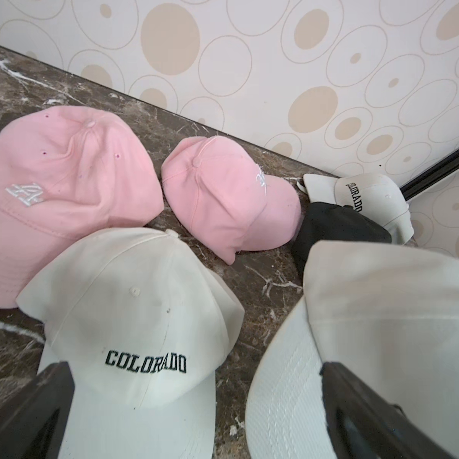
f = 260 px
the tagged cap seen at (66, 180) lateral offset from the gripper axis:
14 cm left.
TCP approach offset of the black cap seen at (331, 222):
32 cm.
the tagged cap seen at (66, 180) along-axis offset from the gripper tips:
21 cm.
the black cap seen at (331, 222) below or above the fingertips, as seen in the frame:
Above.
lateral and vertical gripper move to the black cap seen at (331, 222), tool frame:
22 cm right, 9 cm down.
